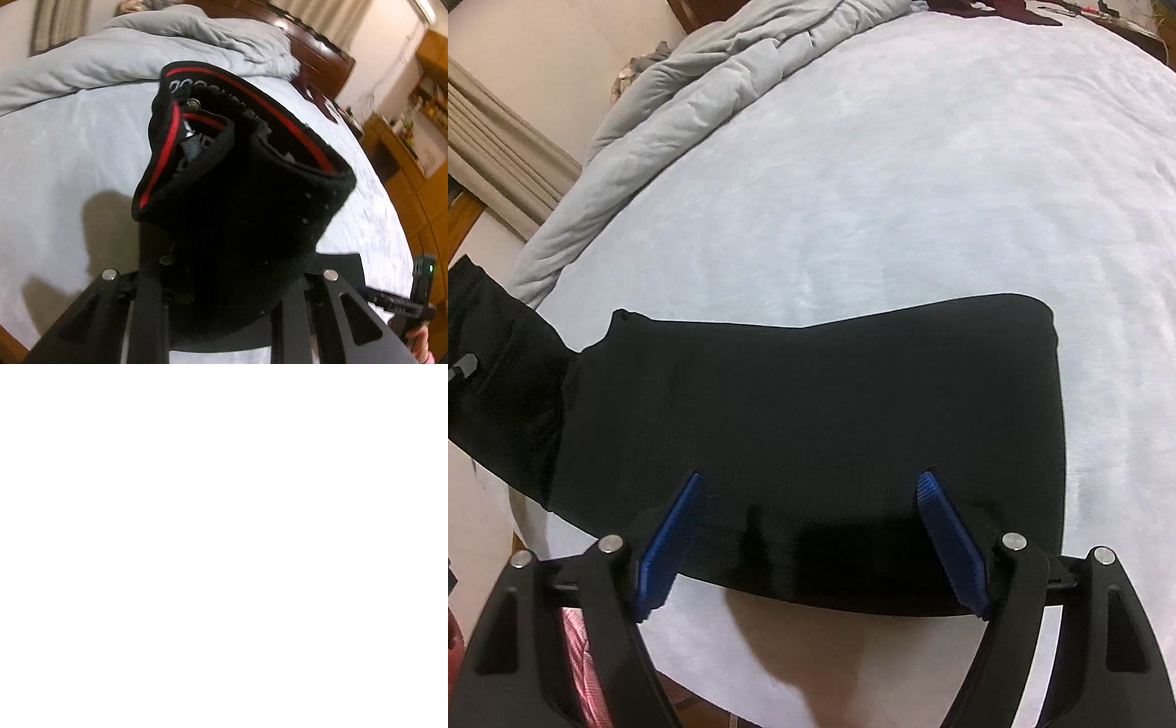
Prompt: The point at <312, 289>: more than 5 inches from the lens or not? Write 1 for yes and 0 for no.
Response: 0

Prompt: The point at <152, 289>: more than 6 inches from the lens or not? Write 1 for yes and 0 for no.
Response: 0

Prompt: The point at <295, 84>: more than 30 inches from the lens or not? Write 1 for yes and 0 for no.
Response: 1

